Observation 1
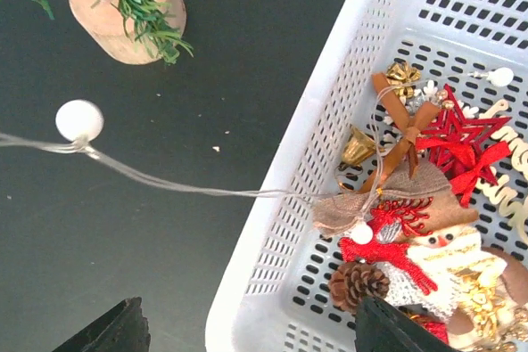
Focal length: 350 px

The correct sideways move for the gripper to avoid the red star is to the left.
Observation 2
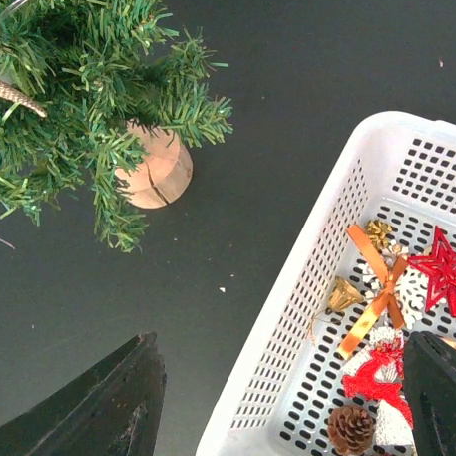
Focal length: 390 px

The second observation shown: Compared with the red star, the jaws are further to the left in the image.
